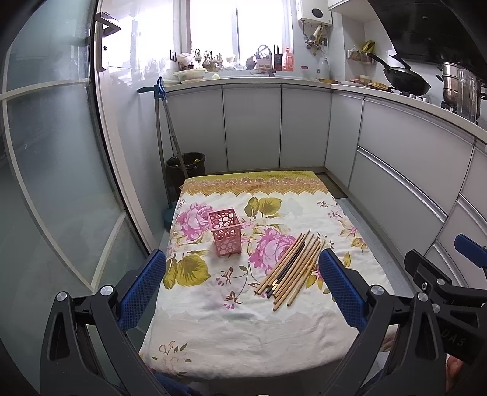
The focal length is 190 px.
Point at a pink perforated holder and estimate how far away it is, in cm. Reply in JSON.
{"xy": [226, 232], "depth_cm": 45.4}
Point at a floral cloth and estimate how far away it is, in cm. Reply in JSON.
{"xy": [243, 329], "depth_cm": 31.8}
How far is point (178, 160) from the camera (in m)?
1.219
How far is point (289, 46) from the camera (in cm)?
137.1
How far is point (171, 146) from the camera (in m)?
1.263
